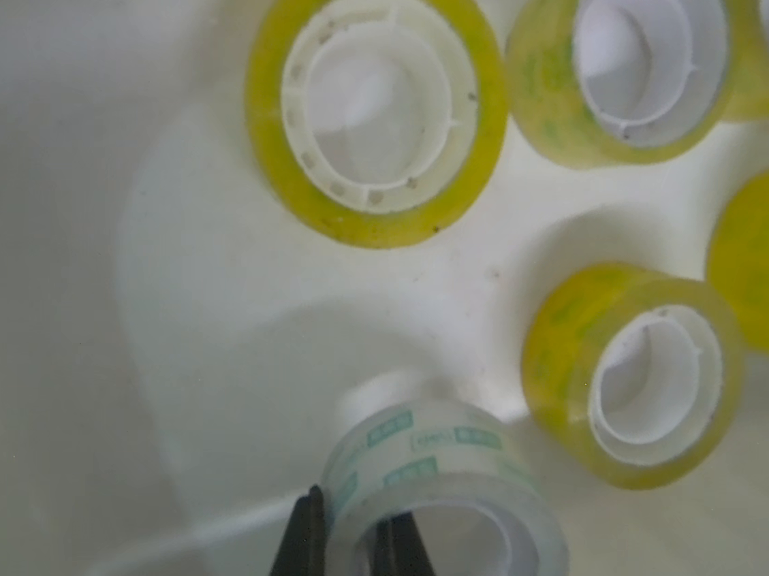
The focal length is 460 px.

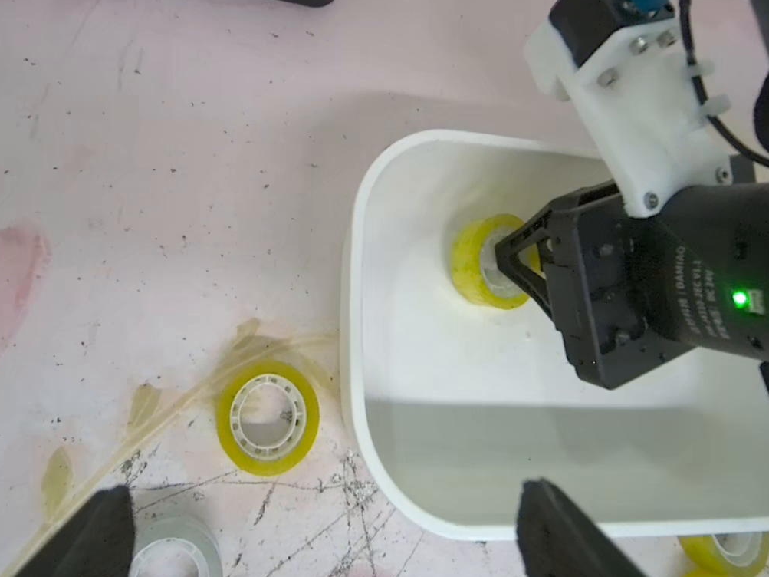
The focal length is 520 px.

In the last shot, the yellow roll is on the left.
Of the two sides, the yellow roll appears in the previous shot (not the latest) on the right.
